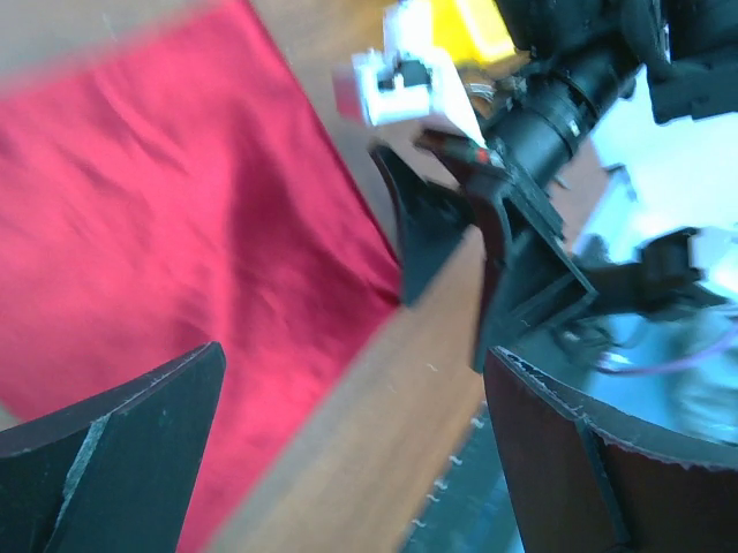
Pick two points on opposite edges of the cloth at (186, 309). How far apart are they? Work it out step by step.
Actual span ≈ 24.5 cm
Edges: (59, 77), (270, 462)
Span in the image = √((270 − 59)² + (462 − 77)²) = 439 px
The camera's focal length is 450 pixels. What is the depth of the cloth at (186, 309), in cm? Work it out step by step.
Distance = focal length × actual span / span in the image = 450 × 24.5 / 439 = 25.1 cm
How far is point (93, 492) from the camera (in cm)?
7.9
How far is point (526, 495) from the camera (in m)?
0.107
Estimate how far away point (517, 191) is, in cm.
20.6
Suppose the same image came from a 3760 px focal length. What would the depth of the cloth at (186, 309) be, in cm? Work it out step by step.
Distance = focal length × actual span / span in the image = 3760 × 24.5 / 439 = 209.8 cm
